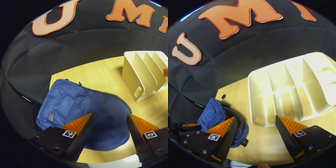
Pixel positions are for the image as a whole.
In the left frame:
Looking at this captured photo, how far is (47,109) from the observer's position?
1.062 feet

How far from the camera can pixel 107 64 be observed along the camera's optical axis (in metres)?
0.574

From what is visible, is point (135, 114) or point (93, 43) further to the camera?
point (93, 43)

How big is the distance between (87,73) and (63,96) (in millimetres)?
292

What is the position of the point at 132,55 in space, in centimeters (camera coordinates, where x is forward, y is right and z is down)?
(33.5, 26.3, -19.2)

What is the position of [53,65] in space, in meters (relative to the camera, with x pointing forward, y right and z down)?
(0.553, -0.253, -0.163)

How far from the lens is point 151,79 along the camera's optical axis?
247 millimetres

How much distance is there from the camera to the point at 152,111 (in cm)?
25.2

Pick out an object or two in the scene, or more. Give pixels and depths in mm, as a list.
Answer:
- wooden table (105,76): 503 mm
- white bookshelf (144,74): 297 mm
- blue schoolbag (81,109): 315 mm

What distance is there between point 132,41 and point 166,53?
0.716m

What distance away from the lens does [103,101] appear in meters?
0.314

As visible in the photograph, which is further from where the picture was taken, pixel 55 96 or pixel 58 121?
pixel 55 96

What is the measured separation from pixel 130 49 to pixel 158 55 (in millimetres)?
288

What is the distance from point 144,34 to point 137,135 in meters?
0.731

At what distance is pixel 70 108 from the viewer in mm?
326

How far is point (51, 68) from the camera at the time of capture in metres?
0.572

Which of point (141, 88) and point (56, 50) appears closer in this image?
point (141, 88)

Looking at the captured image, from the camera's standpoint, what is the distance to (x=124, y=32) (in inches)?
14.01
